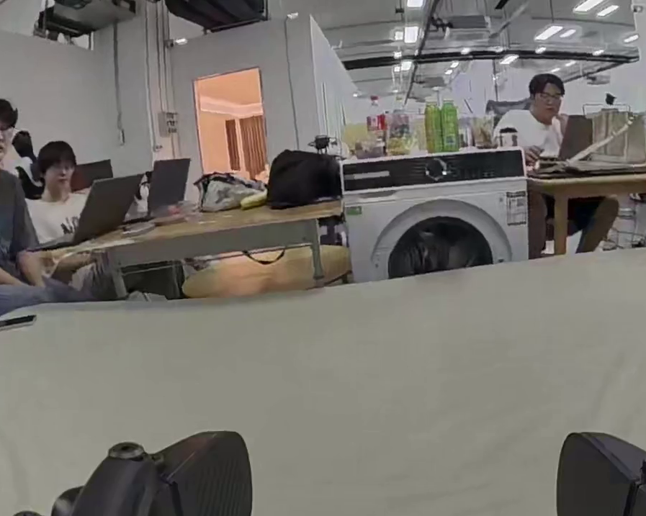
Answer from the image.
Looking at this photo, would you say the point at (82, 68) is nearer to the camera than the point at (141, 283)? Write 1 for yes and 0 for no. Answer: 0
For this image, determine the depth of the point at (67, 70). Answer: 4.68 meters.
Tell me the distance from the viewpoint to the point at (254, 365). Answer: 0.63 meters.
